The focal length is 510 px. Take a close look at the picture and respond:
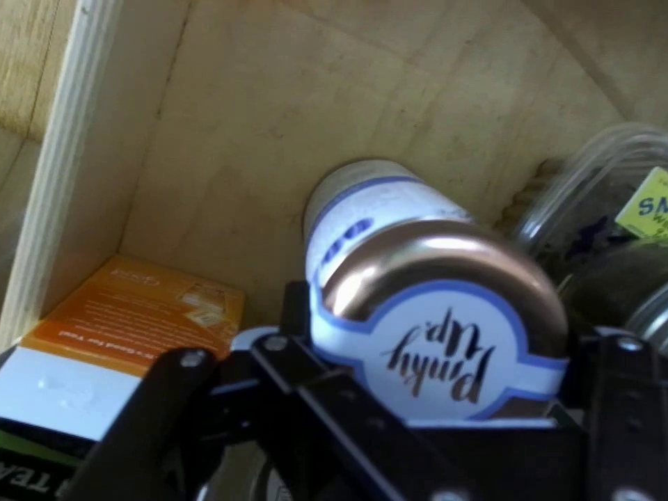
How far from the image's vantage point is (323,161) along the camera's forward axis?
0.250 metres

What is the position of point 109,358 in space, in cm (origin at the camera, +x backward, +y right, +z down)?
(-16.2, -7.2, 3.5)

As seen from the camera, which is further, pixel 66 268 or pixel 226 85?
pixel 226 85

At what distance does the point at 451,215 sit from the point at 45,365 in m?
0.126

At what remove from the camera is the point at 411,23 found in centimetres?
23.7

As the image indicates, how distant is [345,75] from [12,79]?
678mm

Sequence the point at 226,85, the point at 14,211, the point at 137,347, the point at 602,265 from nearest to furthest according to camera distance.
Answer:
the point at 137,347, the point at 602,265, the point at 226,85, the point at 14,211

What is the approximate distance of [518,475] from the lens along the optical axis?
8.5 cm

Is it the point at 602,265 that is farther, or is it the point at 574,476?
the point at 602,265

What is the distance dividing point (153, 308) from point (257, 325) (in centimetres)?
7.4

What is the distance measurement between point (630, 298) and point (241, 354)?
129 mm

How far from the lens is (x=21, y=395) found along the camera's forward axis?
0.135 m

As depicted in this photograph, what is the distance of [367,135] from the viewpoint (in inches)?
9.80

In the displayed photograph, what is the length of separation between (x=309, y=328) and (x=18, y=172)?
730 millimetres

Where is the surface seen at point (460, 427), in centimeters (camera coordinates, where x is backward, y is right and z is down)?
(-9.7, 2.4, 3.3)

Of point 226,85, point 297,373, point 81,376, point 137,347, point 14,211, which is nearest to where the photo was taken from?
point 297,373

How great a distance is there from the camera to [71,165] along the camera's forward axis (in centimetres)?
15.7

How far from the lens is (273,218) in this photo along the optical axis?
0.255 m

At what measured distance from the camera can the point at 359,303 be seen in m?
0.122

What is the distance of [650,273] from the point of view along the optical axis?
17.5 centimetres

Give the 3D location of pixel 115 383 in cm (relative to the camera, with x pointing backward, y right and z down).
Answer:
(-15.3, -6.7, 4.0)

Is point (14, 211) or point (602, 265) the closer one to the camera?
point (602, 265)

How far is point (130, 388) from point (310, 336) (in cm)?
6.4
